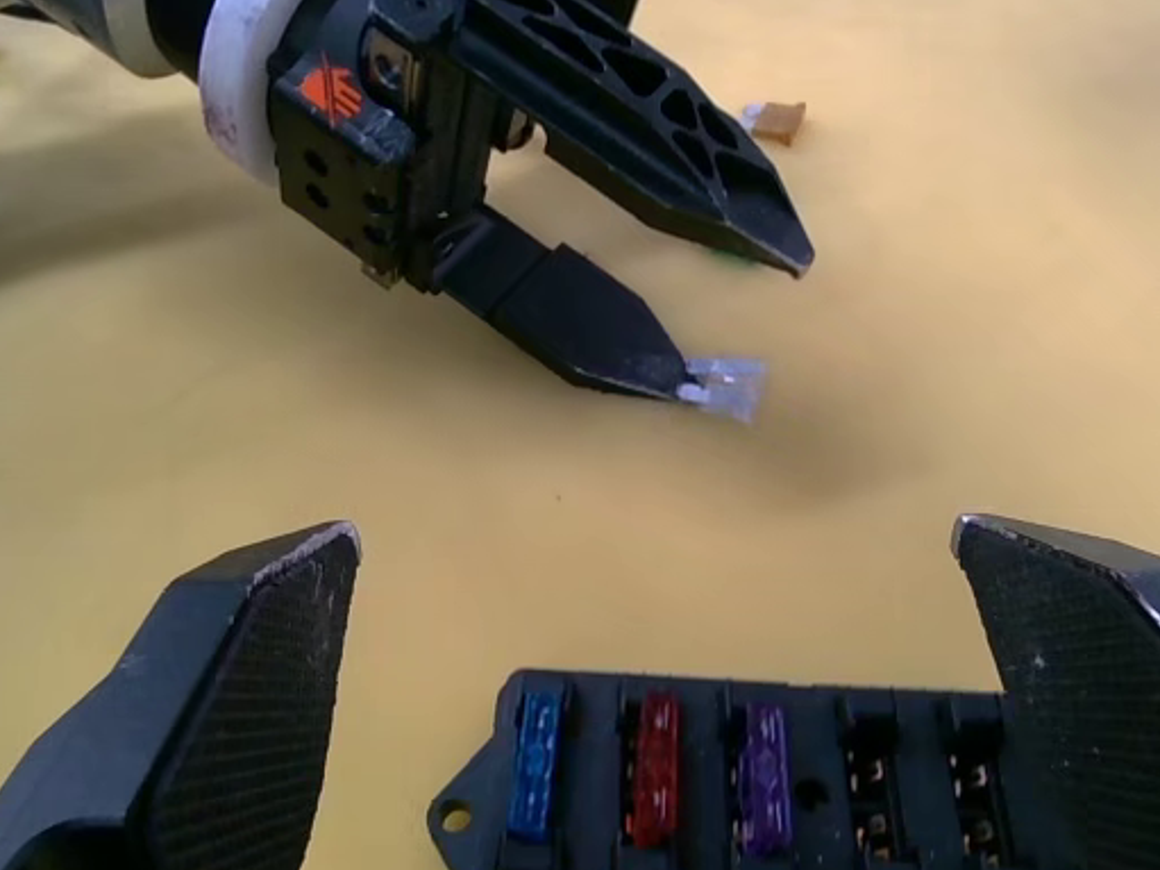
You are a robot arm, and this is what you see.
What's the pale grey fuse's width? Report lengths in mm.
17 mm.

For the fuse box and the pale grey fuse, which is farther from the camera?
The pale grey fuse.

